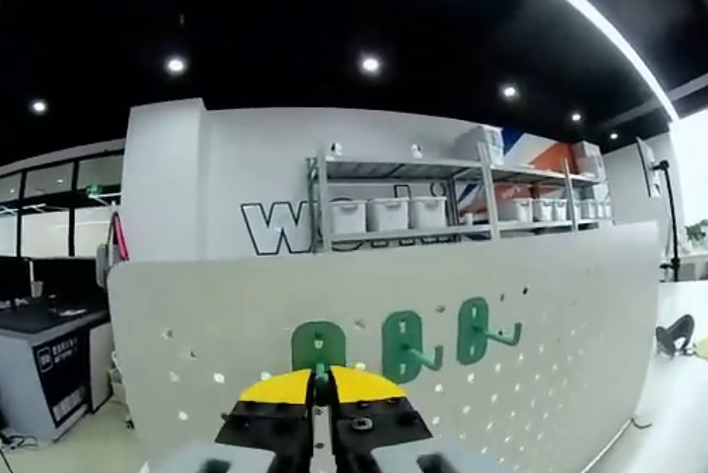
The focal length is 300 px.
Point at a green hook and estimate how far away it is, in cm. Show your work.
Location: (318, 345)
Edge pixels: (291, 347), (345, 341)
Size in the image = sqrt((345 - 291)^2 + (347 - 341)^2) = 54 px
Actual size ≈ 2.4 cm
Distance from the camera = focal length * actual size / size in the image = 300 * 2.4 / 54 = 13.3 cm
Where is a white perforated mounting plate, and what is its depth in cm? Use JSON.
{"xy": [532, 350], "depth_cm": 16.9}
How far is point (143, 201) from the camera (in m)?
2.155
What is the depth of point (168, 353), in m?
0.138
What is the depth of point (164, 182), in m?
2.202
